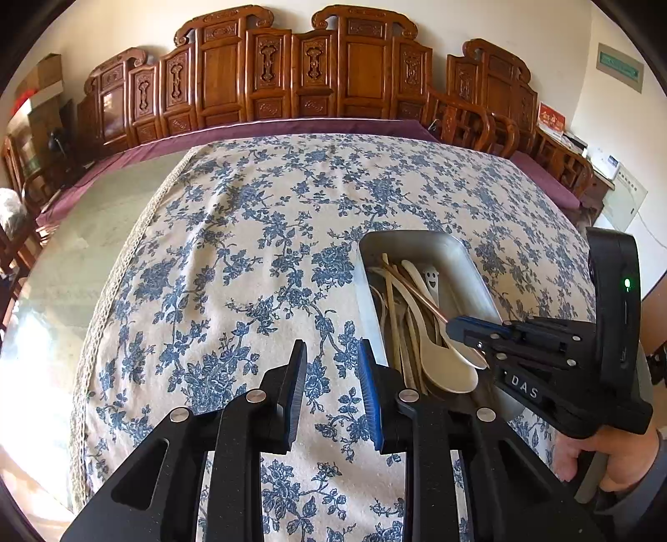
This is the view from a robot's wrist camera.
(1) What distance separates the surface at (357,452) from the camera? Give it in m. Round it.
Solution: 0.18 meters.
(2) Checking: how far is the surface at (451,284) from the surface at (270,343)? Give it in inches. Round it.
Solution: 8 inches.
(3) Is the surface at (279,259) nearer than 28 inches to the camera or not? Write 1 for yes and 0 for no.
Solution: 1
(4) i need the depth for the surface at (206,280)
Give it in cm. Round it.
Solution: 28 centimeters.
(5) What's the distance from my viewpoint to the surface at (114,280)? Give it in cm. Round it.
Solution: 27 centimeters.
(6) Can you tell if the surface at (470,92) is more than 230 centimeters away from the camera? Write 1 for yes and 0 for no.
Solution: 0
